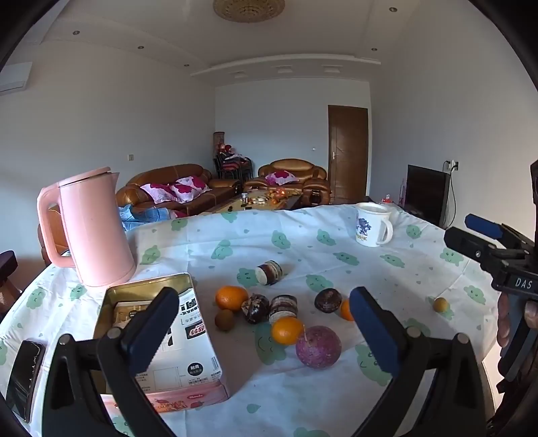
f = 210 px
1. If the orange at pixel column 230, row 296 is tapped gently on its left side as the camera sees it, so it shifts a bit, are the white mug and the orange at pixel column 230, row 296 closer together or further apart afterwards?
Closer together
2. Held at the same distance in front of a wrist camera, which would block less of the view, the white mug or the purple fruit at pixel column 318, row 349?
The purple fruit
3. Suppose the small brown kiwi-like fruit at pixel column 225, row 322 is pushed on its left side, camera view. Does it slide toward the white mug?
Yes
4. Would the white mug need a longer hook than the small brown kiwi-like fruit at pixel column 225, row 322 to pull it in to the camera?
Yes
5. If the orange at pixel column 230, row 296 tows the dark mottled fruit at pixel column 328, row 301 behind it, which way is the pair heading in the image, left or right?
Left
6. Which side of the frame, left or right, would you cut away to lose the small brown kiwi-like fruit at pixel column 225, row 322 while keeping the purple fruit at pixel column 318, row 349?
Left
